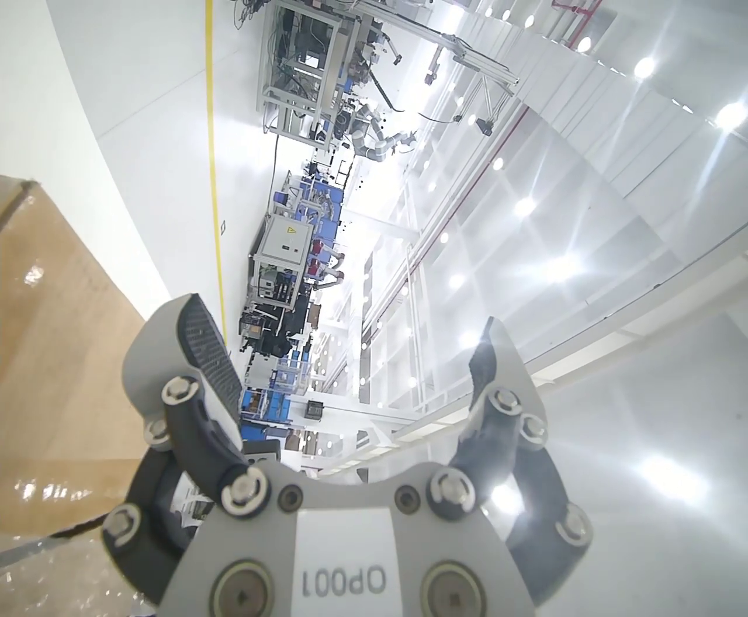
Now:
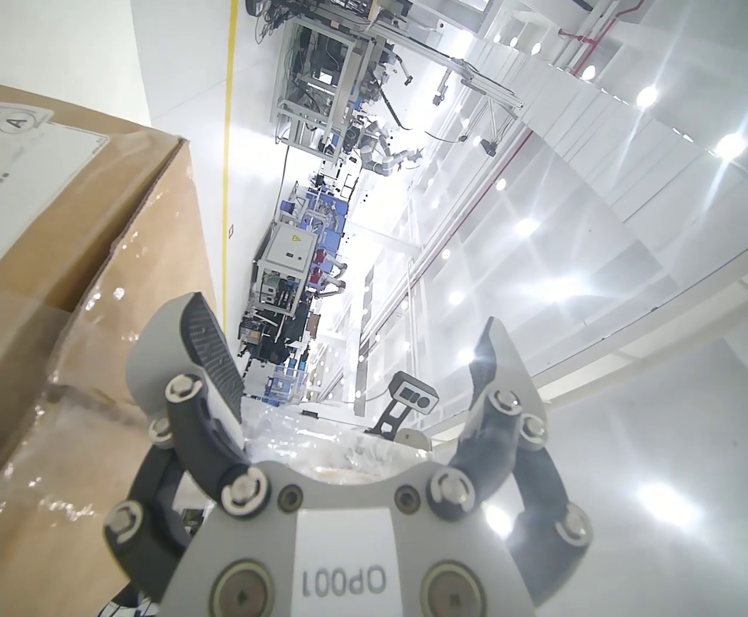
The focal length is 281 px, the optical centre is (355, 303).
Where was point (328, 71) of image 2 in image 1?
[314, 54]
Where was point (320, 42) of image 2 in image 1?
[304, 24]
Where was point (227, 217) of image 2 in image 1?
[218, 212]
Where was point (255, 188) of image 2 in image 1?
[245, 180]
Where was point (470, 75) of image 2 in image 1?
[463, 51]
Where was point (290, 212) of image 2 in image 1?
[284, 204]
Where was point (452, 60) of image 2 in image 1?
[443, 36]
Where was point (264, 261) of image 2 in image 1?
[260, 255]
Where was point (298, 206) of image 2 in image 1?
[292, 197]
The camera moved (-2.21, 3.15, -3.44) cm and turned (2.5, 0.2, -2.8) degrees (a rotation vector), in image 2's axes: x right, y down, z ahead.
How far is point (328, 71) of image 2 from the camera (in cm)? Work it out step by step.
Same point in image 1: (314, 54)
Lens distortion: too large to triangulate
Depth ≈ 332.7 cm
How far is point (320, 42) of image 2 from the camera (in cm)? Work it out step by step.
Same point in image 1: (304, 24)
Lens distortion: too large to triangulate
Depth ≈ 300.0 cm
